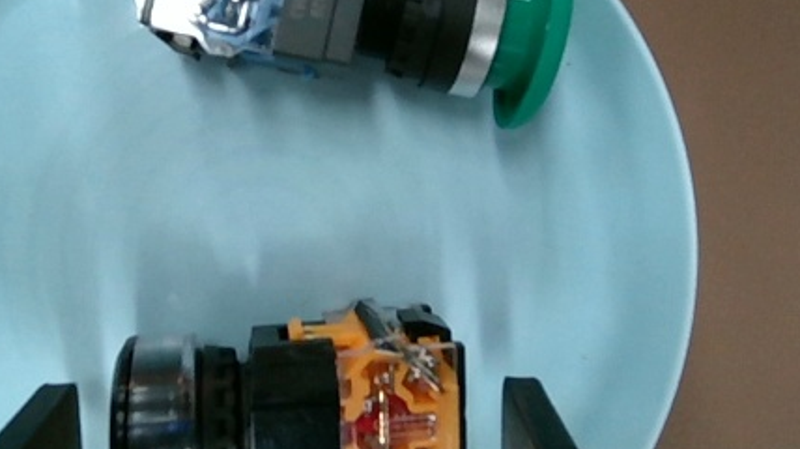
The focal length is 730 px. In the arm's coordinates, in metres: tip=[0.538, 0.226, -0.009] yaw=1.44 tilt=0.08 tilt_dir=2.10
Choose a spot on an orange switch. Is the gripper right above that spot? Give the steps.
Orange switch: pixel (298, 433)
Spot straight below the gripper: (295, 396)
Offset right in the picture ≈ 0.001 m
Offset up in the picture ≈ 0.005 m (as if seen from straight overhead; perspective puts the point's pixel below the landing spot)
Picture right, in the arm's axes = (cos(yaw), sin(yaw)) = (cos(1.44), sin(1.44)) = (0.130, 0.991)
Picture up, in the arm's axes = (-sin(yaw), cos(yaw)) = (-0.991, 0.130)
Move = offset right × picture right + offset up × picture up = 0.001 × (0.130, 0.991) + 0.005 × (-0.991, 0.130) = (-0.005, 0.002) m
New position = tip + move = (0.538, 0.226) + (-0.005, 0.002) = (0.533, 0.228) m
Length of the move = √((-0.005)² + 0.002²) = 0.005 m
Lined up (within 0.02 m)? 0.005 < 0.02, so yes
